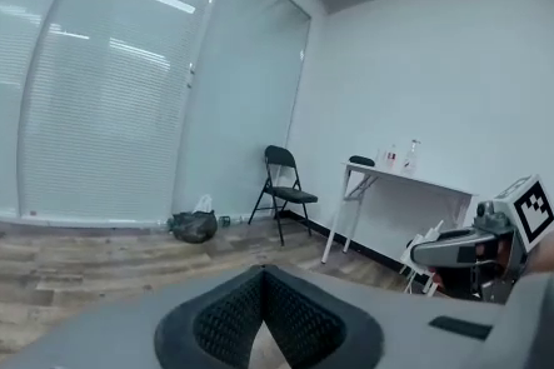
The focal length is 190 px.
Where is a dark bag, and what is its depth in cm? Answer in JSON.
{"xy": [189, 225], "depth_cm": 127.3}
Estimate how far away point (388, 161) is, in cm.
140.5
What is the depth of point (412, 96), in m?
1.272
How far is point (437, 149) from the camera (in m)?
1.122
